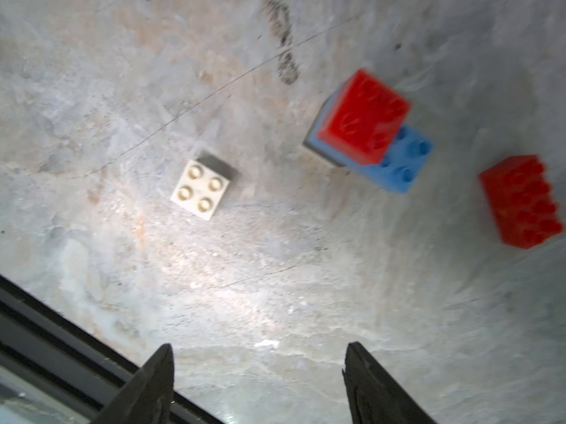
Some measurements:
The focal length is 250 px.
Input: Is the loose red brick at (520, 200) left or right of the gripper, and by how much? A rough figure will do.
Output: right: 0.20 m
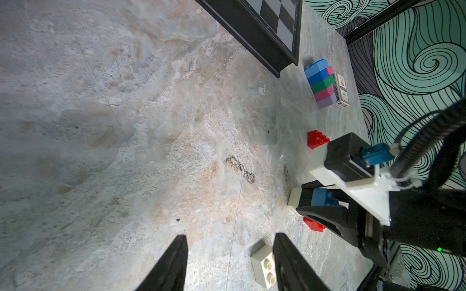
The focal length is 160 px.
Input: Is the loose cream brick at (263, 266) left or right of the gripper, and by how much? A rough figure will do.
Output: right: 0.04 m
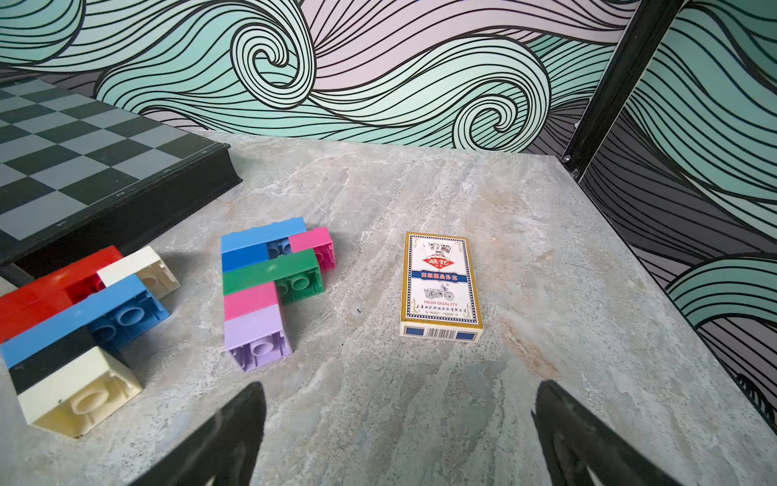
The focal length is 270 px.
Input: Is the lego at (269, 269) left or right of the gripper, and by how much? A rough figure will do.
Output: left: 0.09 m
